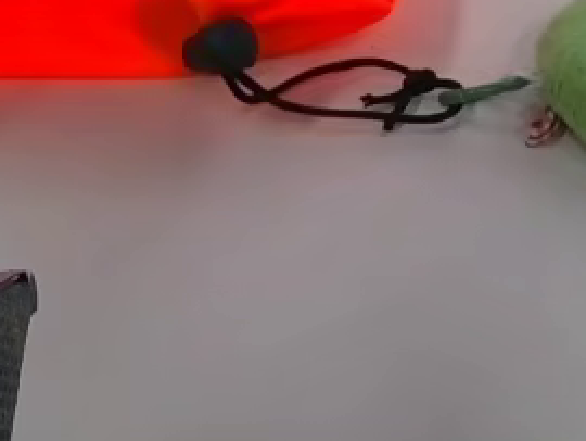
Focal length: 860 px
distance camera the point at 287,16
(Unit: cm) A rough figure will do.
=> 25 centimetres
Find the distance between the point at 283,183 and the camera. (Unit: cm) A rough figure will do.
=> 22 centimetres
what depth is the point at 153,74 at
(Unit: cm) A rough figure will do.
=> 26 centimetres
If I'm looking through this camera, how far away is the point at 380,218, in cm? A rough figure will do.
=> 21 centimetres
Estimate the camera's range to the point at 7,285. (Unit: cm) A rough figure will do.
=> 9 centimetres
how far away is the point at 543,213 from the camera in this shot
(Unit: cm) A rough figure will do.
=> 21 centimetres
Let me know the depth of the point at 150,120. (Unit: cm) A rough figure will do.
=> 25 centimetres
